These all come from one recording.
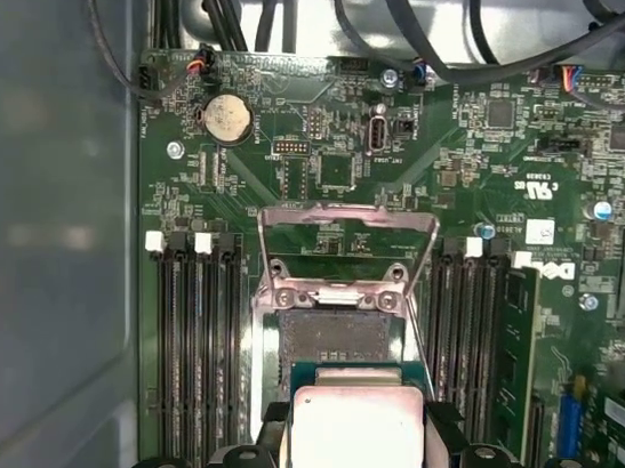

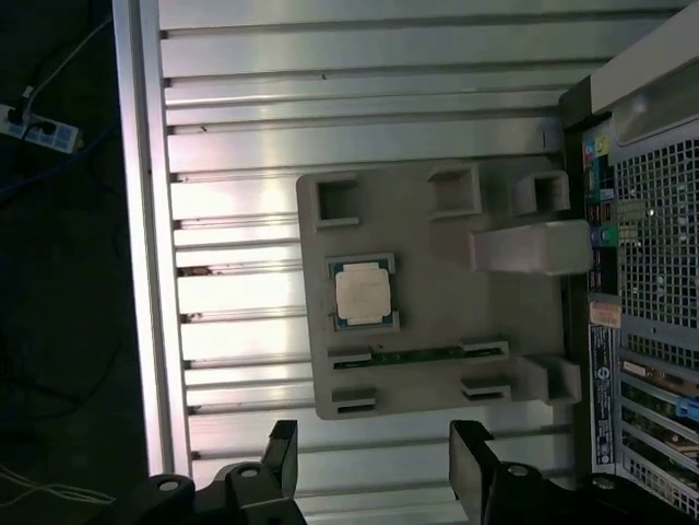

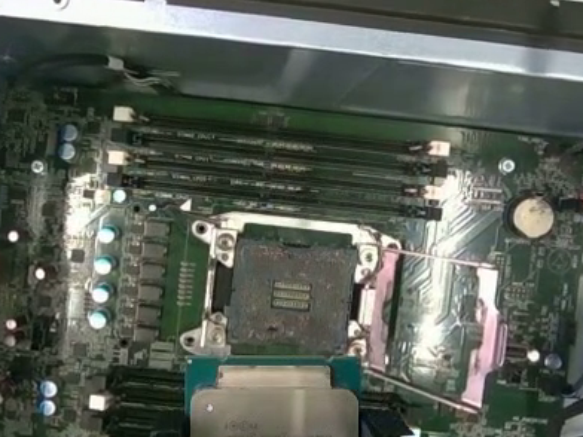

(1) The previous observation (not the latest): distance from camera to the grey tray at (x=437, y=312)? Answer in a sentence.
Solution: Looking through the camera, the grey tray at (x=437, y=312) is about 36.6 centimetres away.
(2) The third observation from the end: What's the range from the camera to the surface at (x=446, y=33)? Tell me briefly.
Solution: The surface at (x=446, y=33) is at a depth of 21.7 centimetres.
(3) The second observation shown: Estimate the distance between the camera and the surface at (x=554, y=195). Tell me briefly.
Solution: The depth of the surface at (x=554, y=195) is 33.7 centimetres.
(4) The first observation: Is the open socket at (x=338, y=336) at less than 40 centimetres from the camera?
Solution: Yes
